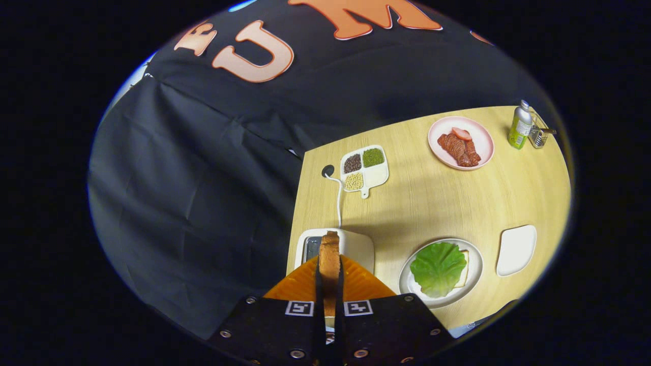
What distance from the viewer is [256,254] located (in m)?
0.807

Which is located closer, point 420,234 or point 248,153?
point 420,234

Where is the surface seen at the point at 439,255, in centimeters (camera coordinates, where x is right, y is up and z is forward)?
(23.5, -16.3, 27.5)

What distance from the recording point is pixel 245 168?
2.684 feet

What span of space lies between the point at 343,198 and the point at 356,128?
0.426m

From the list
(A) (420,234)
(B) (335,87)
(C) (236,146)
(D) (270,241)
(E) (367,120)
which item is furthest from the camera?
(D) (270,241)

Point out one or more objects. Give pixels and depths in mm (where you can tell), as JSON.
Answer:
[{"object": "leafy greens", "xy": [437, 268], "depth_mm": 261}, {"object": "round plate", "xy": [476, 269]}, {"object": "empty white tray", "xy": [516, 250]}, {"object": "green bottle", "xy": [520, 125]}, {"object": "wooden table", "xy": [437, 203], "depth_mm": 352}, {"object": "white toaster", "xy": [355, 246], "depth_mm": 302}]

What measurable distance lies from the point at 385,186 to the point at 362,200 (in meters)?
0.080

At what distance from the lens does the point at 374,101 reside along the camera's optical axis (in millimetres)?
534

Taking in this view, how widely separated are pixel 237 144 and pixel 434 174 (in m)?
0.879

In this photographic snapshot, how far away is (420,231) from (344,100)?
22.84 inches

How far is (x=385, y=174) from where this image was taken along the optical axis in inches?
17.99

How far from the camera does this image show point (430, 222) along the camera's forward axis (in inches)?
13.53

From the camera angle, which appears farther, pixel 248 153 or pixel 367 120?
pixel 248 153

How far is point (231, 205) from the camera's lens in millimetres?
764

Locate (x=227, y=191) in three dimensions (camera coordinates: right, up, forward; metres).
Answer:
(-0.537, -0.014, 0.753)

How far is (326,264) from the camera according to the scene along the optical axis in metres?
0.114

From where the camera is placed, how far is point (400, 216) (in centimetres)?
39.7
